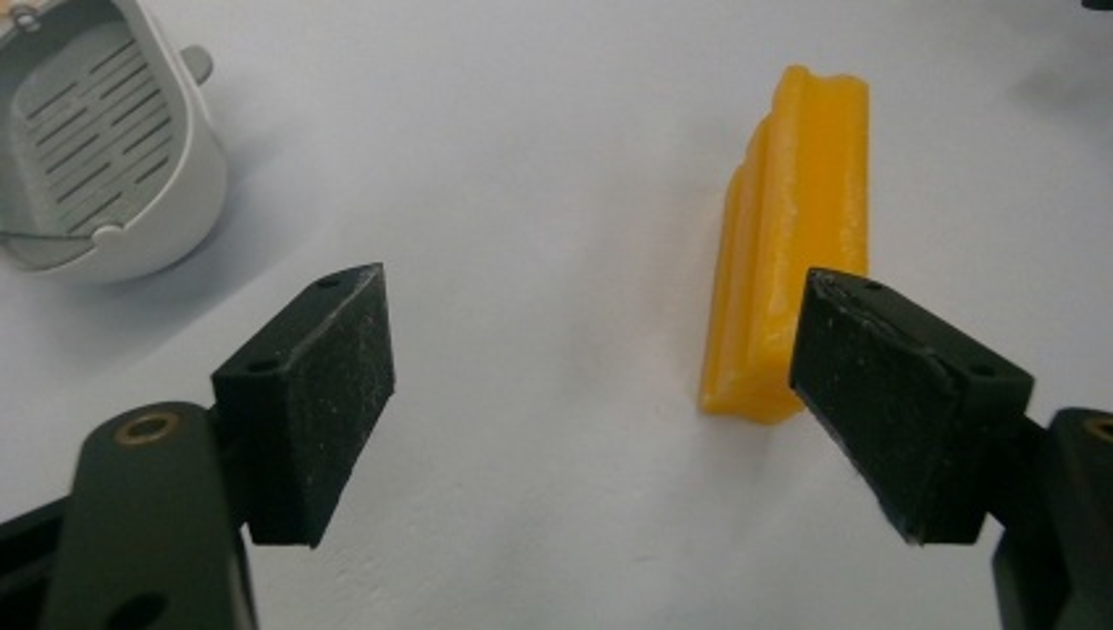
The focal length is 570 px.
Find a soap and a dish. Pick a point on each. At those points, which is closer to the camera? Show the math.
Soap: at (794, 224), depth ≈ 16.4 cm
Dish: at (98, 145), depth ≈ 21.8 cm
Comparison: 16.4 < 21.8
Closer: soap
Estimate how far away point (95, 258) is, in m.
0.19
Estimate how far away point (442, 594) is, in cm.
18.3
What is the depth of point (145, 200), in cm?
20.4
